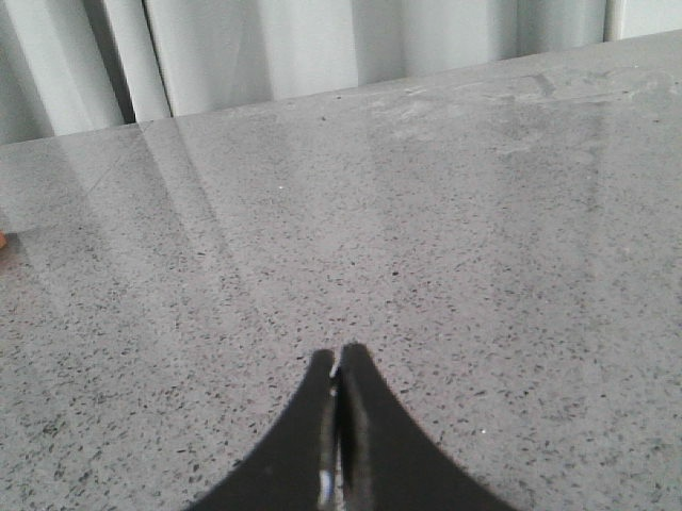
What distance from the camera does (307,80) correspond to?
642 mm

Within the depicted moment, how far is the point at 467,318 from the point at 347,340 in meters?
0.054

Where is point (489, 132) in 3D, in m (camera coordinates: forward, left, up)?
(0.431, -0.125, 0.091)

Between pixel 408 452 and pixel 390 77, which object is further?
pixel 390 77

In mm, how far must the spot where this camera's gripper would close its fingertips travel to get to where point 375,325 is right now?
124

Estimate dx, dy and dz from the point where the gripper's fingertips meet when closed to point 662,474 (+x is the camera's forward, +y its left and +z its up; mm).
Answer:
(42, -94, -37)

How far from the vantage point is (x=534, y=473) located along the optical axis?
0.165 m

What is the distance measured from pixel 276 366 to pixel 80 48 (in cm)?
52.9

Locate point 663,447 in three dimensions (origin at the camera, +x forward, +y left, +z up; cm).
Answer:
(16.6, -10.2, -6.4)

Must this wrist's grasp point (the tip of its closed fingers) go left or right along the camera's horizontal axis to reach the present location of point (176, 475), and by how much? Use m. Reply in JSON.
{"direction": "left", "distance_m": 0.059}

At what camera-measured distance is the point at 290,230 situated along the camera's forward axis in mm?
335

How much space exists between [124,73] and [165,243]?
14.54 inches

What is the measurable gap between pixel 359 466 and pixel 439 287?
0.191 meters

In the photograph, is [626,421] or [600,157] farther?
[600,157]

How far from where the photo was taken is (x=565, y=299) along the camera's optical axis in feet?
0.770

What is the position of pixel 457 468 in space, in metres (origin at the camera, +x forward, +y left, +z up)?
(0.070, -0.016, -0.030)

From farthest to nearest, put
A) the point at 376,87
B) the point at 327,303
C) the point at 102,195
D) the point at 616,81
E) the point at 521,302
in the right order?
1. the point at 376,87
2. the point at 616,81
3. the point at 102,195
4. the point at 327,303
5. the point at 521,302

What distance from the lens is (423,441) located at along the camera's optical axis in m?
0.077

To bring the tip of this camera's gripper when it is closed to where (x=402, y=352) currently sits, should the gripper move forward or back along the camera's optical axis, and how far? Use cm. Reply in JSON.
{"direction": "forward", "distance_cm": 10.4}

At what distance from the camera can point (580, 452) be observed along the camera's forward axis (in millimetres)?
169

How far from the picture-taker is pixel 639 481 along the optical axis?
15.7 cm

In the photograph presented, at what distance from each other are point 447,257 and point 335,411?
0.663ft

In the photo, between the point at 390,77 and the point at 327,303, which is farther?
the point at 390,77

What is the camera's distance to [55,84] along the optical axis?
618 millimetres

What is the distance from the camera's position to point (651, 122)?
15.50 inches

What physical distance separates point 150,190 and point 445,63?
0.395m

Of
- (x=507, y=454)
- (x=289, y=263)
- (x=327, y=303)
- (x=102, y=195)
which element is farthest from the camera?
(x=102, y=195)
